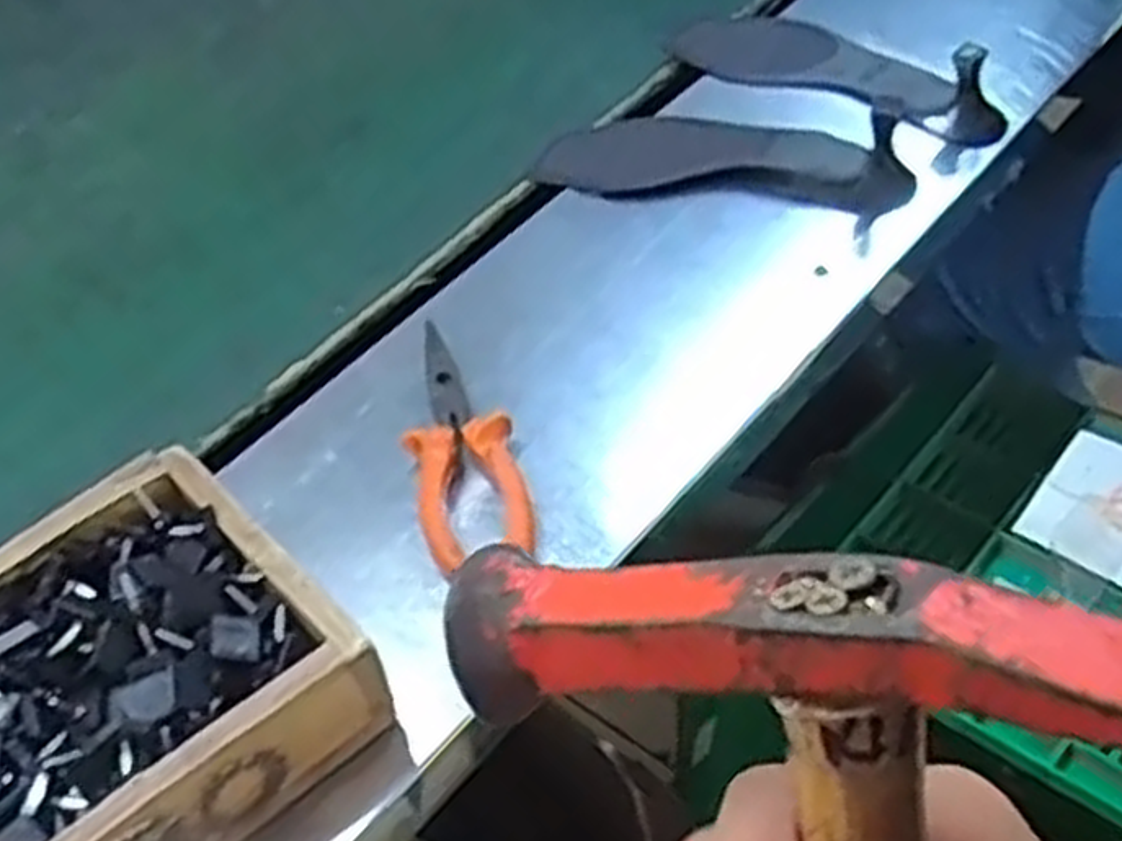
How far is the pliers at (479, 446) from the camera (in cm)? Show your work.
Opposite edges: (432, 320), (448, 577)
Actual size across the view ≈ 12.7 cm
Size in pixels = √((448 - 432)² + (577 - 320)²) = 257 px
Focal length ≈ 1220 px
Depth = focal length × actual size / size in pixels = 1220 × 12.7 / 257 = 60.3 cm
